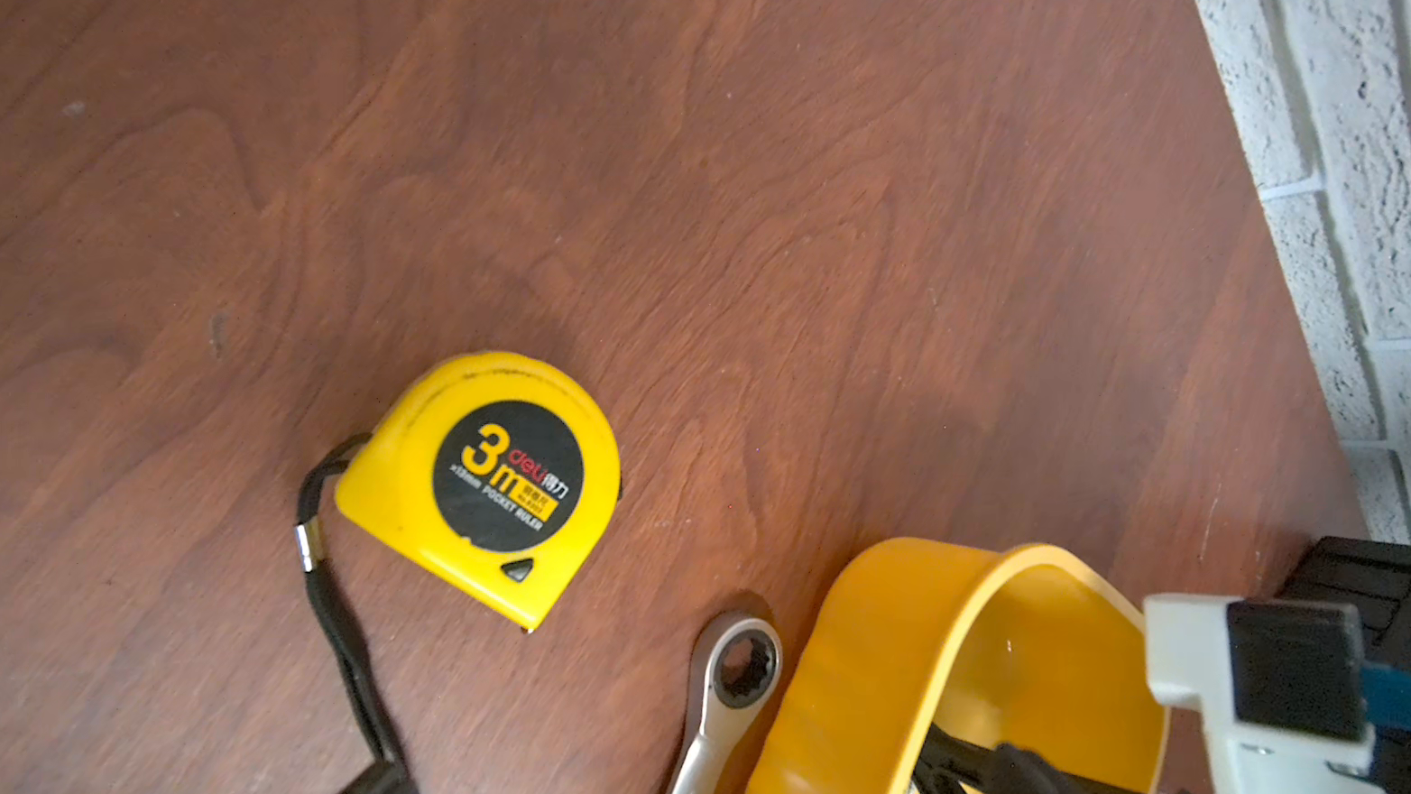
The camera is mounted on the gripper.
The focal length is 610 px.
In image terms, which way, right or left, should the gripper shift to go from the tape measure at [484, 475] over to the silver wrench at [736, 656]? Right
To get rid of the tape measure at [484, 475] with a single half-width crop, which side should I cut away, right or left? Left
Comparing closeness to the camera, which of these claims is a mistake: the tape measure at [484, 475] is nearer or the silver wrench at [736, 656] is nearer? The silver wrench is nearer
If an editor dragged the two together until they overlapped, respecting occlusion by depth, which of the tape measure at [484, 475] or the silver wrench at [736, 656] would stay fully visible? The tape measure
